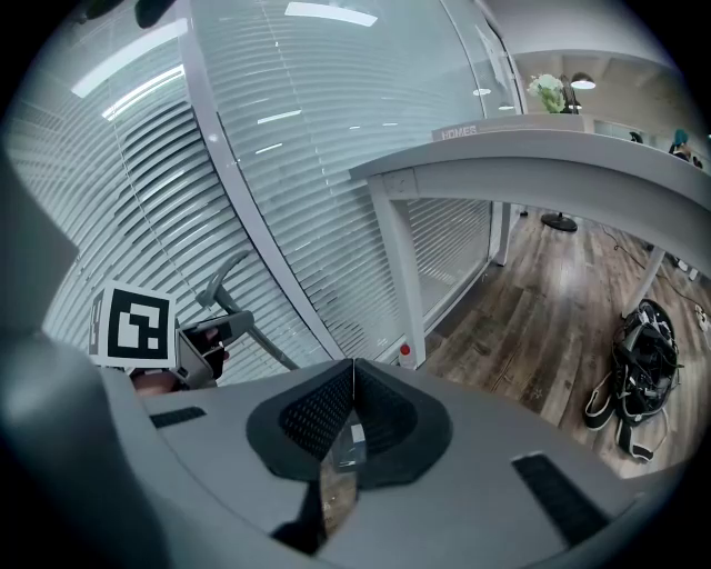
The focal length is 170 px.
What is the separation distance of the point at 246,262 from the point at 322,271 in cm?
16.0

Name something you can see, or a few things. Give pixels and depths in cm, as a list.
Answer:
- handle (220, 277): 17.5 cm

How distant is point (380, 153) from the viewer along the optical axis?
0.335m

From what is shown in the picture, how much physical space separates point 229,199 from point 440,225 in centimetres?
58.7

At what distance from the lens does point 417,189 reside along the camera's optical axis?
221 millimetres

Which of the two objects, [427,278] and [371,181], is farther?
[427,278]

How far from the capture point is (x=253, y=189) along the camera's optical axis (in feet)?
0.778

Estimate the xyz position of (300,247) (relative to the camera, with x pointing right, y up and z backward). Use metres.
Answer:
(-0.116, 0.067, -0.325)

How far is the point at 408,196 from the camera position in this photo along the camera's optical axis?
24.3cm

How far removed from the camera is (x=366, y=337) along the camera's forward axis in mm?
523

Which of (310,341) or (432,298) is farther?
(432,298)

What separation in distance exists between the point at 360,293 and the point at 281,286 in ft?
0.709

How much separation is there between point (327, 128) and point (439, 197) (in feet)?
0.857

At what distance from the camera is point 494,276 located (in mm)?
873

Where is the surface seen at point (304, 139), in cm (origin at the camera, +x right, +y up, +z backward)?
(-9.9, 26.4, -25.1)

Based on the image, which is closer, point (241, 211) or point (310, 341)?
point (241, 211)

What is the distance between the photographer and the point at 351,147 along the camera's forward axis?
0.981 feet

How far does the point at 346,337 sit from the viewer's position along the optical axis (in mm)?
476
